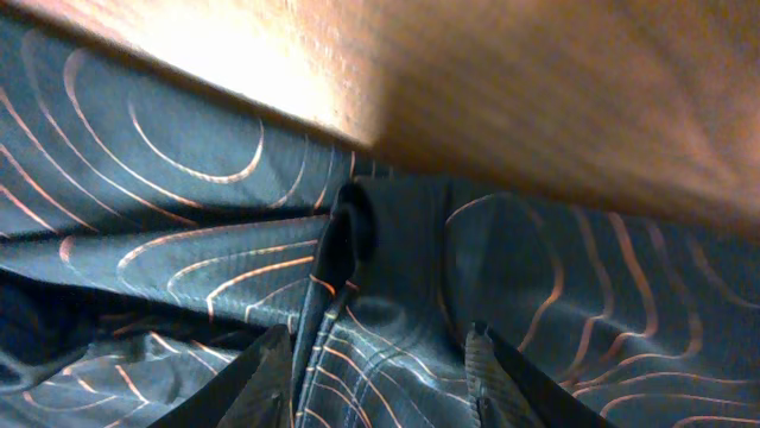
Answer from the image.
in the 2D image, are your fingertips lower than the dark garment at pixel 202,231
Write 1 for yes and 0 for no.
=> 1.
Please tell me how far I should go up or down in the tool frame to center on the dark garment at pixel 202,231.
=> 2.1 centimeters up.
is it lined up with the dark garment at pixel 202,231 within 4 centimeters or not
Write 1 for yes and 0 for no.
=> 0
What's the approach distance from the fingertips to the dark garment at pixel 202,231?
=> 2.5 centimeters.
